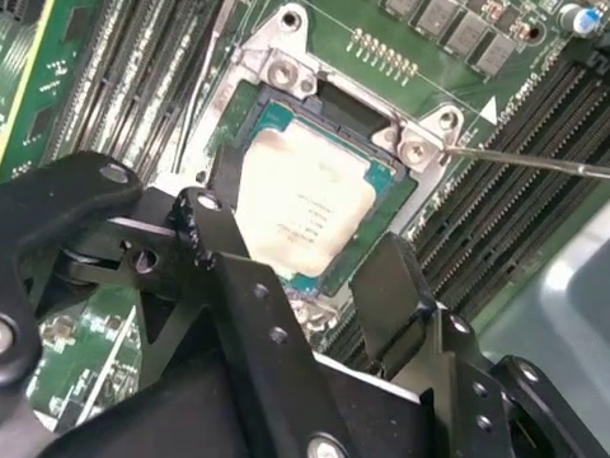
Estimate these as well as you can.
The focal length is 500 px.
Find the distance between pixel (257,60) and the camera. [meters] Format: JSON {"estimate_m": 0.149}
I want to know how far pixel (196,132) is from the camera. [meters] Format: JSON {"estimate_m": 0.158}
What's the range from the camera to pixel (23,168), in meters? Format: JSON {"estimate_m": 0.146}
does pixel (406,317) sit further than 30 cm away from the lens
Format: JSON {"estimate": false}
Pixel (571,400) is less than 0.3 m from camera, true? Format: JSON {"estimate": true}
